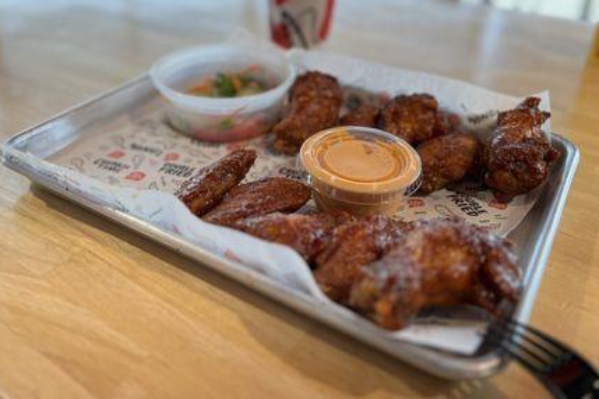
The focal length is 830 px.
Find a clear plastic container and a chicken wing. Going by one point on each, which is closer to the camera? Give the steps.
Clear plastic container: at (222, 108), depth ≈ 60.1 cm
Chicken wing: at (437, 272), depth ≈ 43.3 cm
Depths: 43.3 < 60.1
Answer: chicken wing
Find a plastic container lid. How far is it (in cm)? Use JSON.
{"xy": [360, 163], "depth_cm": 53.0}
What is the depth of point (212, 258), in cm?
46.6
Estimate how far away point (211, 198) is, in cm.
51.6
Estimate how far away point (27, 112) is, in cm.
65.4
